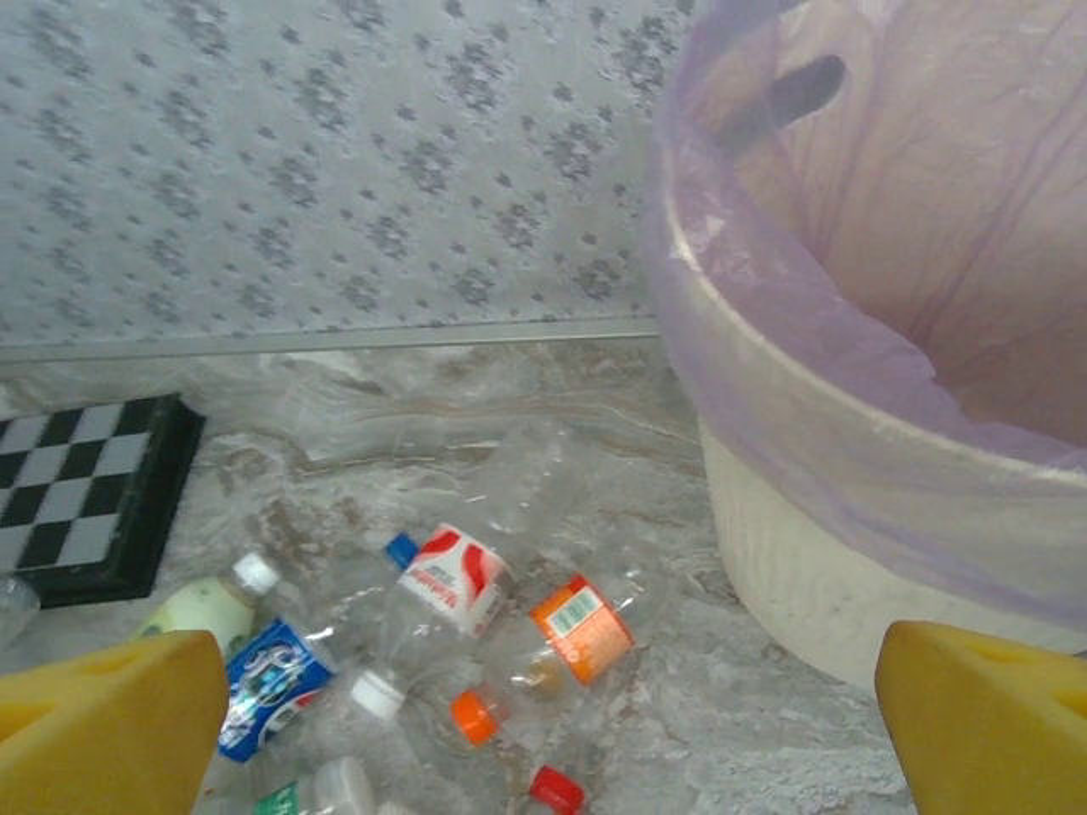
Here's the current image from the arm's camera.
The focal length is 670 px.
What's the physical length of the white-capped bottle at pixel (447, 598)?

23 centimetres

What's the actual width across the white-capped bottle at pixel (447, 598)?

6 centimetres

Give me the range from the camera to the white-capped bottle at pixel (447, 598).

42 centimetres

